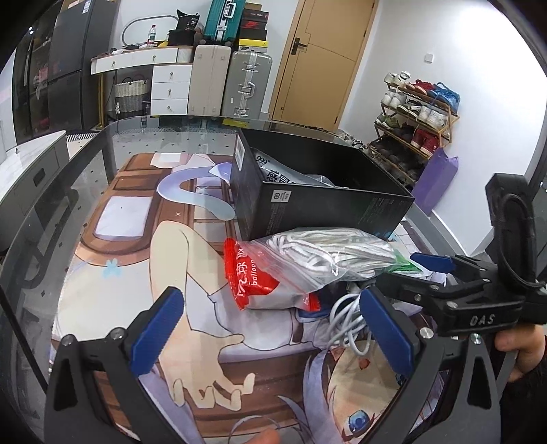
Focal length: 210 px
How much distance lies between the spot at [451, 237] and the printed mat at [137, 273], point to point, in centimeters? 174.7
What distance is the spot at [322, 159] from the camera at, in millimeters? 261
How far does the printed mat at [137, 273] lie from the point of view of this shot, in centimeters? 13.7
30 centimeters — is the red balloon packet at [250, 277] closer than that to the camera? yep
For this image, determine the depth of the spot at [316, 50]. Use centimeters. 166.6
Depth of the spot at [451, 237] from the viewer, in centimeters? 113.1
